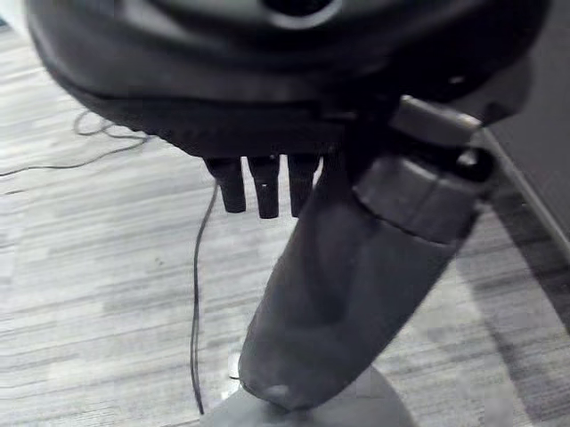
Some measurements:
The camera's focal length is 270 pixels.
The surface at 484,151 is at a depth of 5.4 centimeters.
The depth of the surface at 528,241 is 63.4 centimeters.
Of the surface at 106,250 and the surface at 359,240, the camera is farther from the surface at 106,250.
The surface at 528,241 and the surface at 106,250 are 103.6 centimeters apart.
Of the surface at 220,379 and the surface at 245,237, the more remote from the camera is the surface at 245,237.
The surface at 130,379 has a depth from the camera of 55.1 centimeters.
